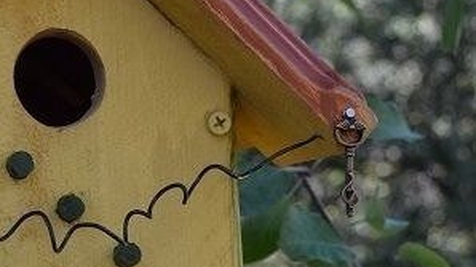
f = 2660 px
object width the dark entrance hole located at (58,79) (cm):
3
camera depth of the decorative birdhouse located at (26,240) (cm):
90
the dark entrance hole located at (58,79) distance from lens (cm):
98
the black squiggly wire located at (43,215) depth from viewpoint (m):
0.90
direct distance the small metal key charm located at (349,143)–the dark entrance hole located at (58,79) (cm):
12
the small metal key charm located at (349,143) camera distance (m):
0.91
